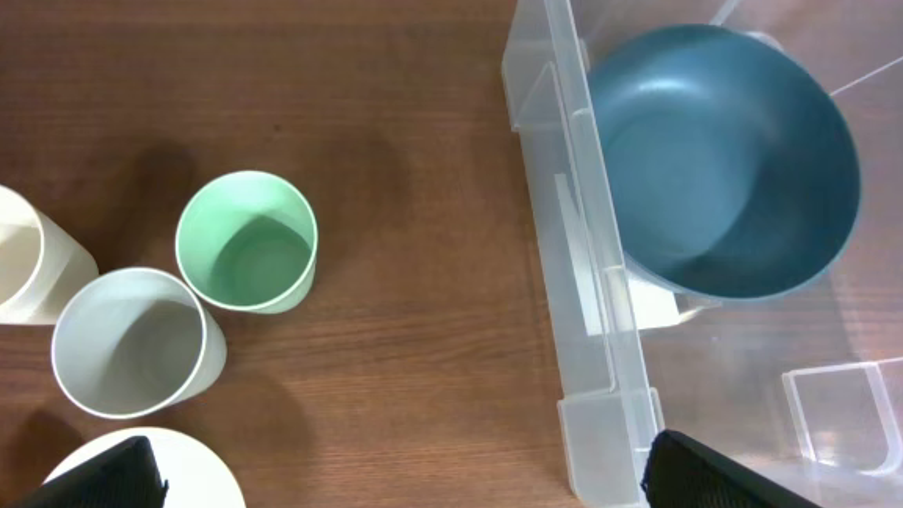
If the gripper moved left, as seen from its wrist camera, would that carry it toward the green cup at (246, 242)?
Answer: Yes
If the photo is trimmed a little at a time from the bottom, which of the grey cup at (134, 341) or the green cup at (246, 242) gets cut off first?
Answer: The grey cup
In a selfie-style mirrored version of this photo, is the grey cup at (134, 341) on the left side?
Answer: No
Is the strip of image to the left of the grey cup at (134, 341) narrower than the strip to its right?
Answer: Yes
